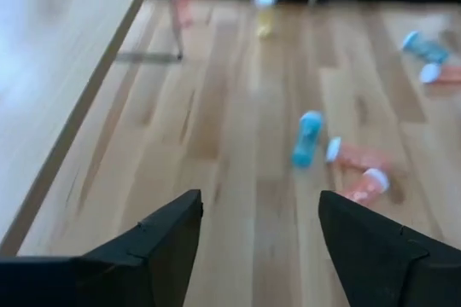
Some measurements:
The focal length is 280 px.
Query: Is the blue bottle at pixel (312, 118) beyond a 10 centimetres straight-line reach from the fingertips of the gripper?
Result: Yes.
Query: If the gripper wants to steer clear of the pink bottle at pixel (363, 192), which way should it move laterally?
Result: Left.
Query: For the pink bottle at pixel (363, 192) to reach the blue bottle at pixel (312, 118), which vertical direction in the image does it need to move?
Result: Up.
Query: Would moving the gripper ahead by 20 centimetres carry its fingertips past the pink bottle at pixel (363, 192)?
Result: Yes.
